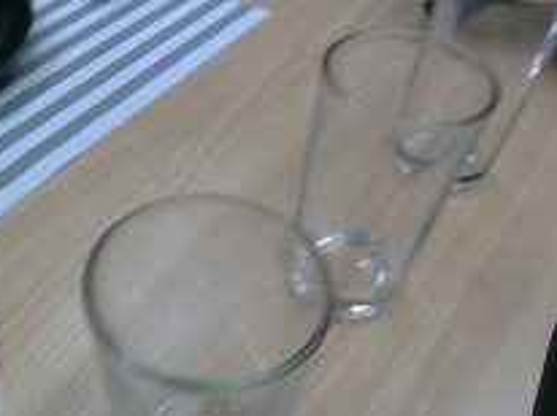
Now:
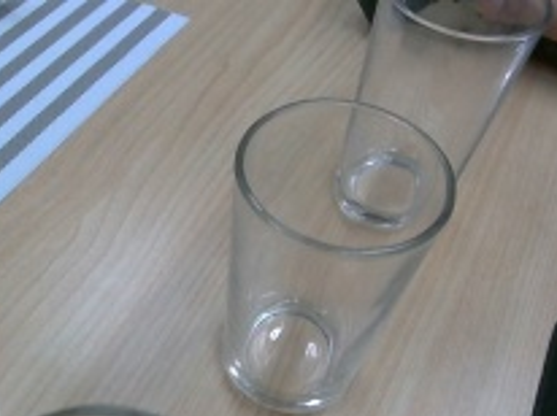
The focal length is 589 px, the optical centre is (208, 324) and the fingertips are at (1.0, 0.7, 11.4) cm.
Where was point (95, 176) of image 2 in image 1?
[183, 126]
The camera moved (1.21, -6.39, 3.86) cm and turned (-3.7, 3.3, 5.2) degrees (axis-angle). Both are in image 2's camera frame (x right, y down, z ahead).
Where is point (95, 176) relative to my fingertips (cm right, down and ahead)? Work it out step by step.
Same point in image 1: (183, 126)
Lens distortion: small
Without the rotation = (183, 126) rotated by (3.7, -3.3, -5.2) degrees = (128, 86)
Parallax in y = 86 - 176 = -90 px
Pixels from centre = 86 - 324 = -238 px
Depth = (focal length · move down - pixels from centre · move ahead) / parallax = (589 · (-6.39) - (-238) · 3.86) / (-90) = (-3763.71 - (-918.68)) / (-90) = -2845.03 / (-90) = 31.6 cm
Right of the camera = (x - centre x) · depth / focal length = (95 - 208) · 31.6 / 589 = -6.1 cm
Down from the camera = (y - centre y) · depth / focal length = (176 - 324) · 31.6 / 589 = -7.9 cm
Offset = (right, down, depth) - fingertips = (-6.1, -7.9, 31.6) - (1.0, 0.7, 11.4) = (-7.1, -8.6, 20.2) cm
Between the fingers? no
